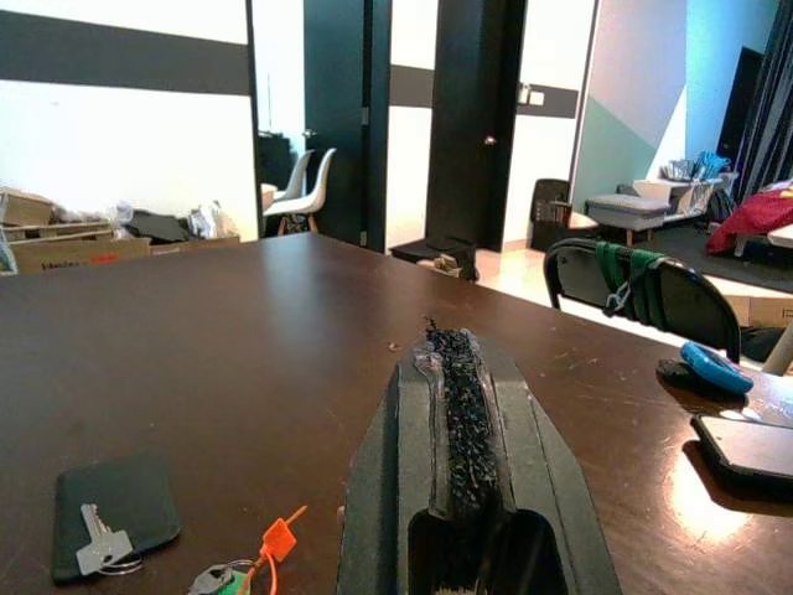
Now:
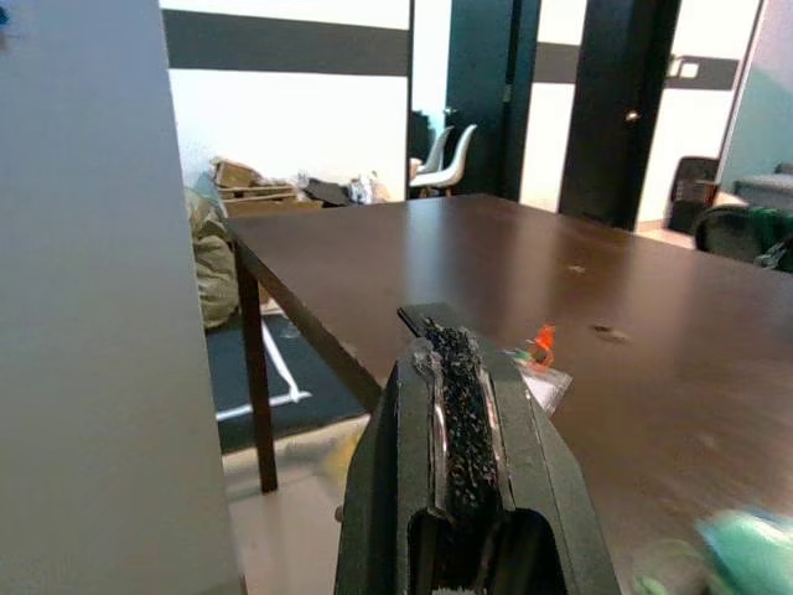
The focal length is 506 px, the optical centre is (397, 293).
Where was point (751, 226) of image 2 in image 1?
[598, 263]
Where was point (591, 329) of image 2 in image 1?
hidden
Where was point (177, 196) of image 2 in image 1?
out of view
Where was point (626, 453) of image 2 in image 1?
out of view
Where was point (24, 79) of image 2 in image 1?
out of view
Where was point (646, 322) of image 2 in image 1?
hidden
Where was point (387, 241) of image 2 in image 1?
[158, 312]
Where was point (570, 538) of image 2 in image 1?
on the gripper
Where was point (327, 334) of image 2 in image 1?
out of view
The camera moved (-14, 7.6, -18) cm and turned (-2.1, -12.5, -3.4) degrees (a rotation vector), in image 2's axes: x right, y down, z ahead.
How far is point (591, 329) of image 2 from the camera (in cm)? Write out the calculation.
Match in image 1: hidden, so can't triangulate
Depth ~ 53.6 cm
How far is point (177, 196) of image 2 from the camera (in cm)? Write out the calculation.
Match in image 1: out of view, so can't triangulate
Depth ~ 66.2 cm
